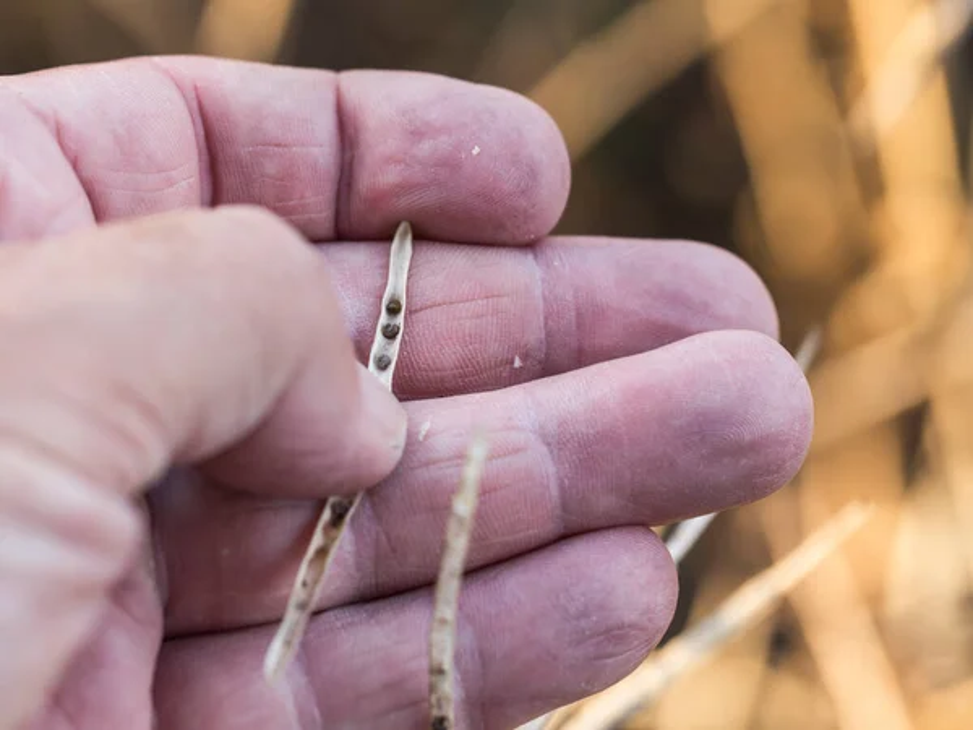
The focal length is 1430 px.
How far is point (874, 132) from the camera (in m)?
0.25
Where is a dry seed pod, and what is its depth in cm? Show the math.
Position in the image: (342, 505)
Opposite edges: (274, 680), (411, 229)
Span in pixels = √((411 - 274)² + (680 - 229)²) = 471 px
True span ≈ 5.5 cm
Depth = focal length · true span / span in pixels = 1430 · 5.5 / 471 = 16.7 cm
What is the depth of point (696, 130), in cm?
25.2
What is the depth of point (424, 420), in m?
0.17
